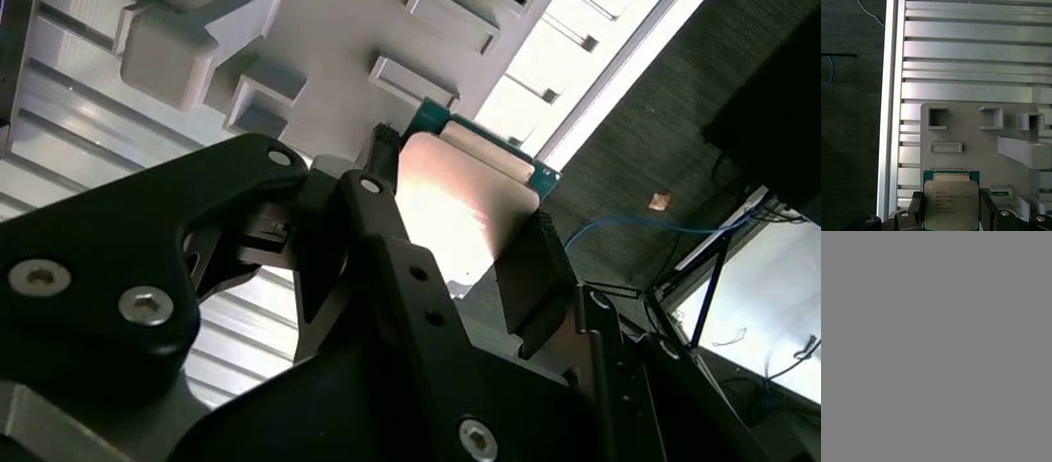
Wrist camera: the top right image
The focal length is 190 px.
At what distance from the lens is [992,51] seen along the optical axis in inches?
14.13

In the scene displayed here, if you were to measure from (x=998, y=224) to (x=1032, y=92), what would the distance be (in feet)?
1.032

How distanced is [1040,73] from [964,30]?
167mm

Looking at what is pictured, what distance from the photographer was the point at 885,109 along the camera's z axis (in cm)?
35.8

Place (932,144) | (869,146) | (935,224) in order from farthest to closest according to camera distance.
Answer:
(869,146) > (932,144) > (935,224)

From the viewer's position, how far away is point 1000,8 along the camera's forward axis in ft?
1.188

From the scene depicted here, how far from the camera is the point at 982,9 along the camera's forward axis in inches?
14.29

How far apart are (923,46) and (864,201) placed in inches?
44.52

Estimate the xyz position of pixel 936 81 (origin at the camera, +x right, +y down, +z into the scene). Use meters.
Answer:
(0.000, -0.064, 0.361)

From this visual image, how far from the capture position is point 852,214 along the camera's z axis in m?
1.176

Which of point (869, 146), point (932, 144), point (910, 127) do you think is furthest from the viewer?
point (869, 146)

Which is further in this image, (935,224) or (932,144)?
(932,144)

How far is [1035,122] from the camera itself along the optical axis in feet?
1.057

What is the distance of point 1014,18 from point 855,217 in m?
1.320

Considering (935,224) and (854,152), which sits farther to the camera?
(854,152)

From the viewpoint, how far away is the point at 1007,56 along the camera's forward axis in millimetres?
357

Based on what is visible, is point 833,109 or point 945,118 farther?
point 833,109

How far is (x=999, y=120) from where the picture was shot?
1.038ft

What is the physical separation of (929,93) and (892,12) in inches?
6.73

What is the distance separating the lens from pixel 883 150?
35.4cm

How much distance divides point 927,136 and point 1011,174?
0.550 ft

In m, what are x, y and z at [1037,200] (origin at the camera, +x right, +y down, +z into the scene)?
(0.174, 0.147, 0.317)

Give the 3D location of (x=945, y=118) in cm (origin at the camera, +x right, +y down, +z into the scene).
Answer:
(1.7, 0.5, 34.9)
